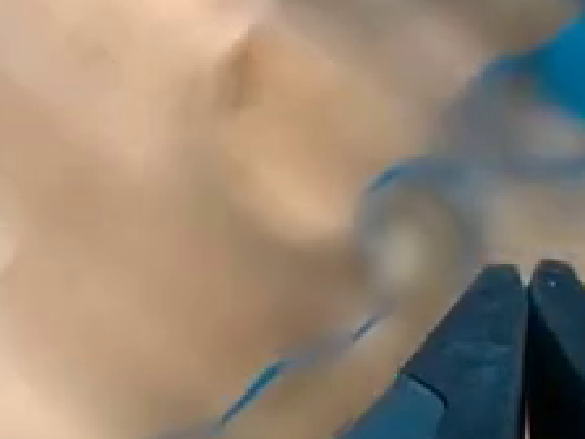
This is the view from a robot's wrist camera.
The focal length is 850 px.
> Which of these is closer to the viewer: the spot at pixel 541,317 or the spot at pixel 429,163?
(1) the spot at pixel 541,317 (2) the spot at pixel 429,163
1
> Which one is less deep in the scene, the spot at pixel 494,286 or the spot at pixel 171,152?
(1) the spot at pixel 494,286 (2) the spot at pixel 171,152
1
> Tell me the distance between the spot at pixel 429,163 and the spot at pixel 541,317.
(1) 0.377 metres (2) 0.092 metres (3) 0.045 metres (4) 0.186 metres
4
